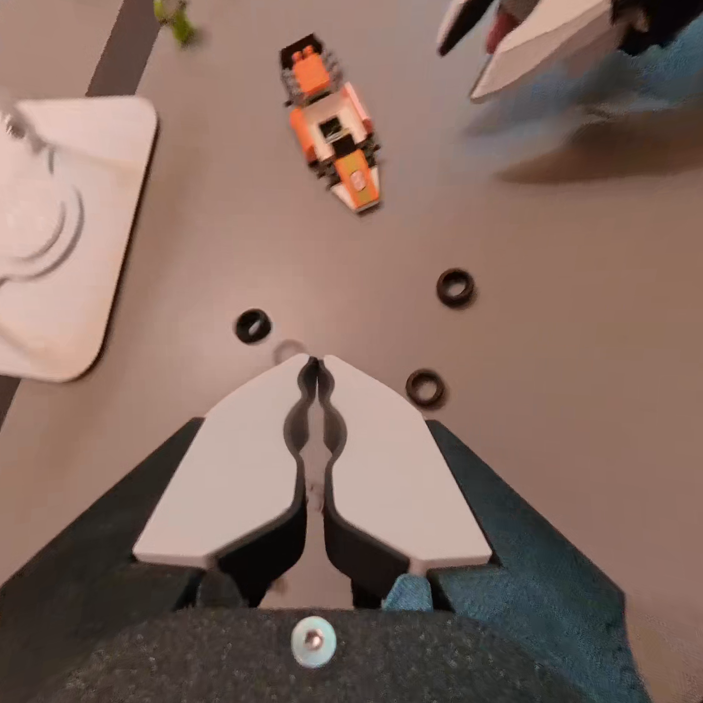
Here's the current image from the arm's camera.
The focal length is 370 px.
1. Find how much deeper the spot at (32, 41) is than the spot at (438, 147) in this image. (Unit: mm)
74
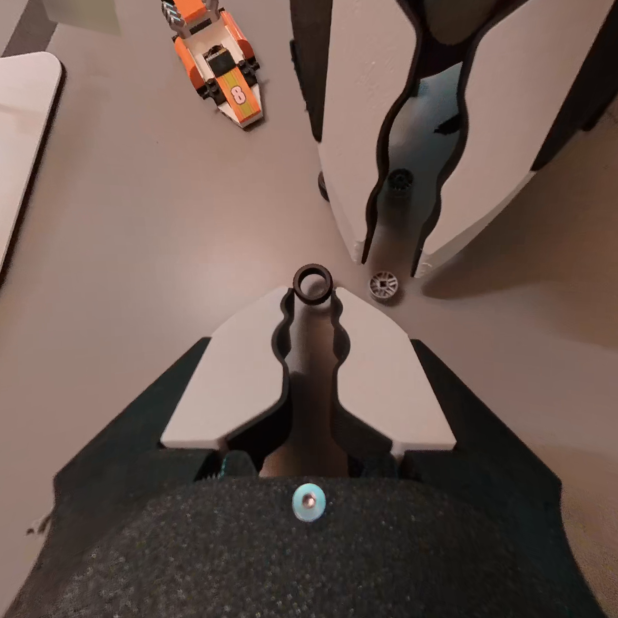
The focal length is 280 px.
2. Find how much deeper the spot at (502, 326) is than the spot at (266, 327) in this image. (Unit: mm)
38
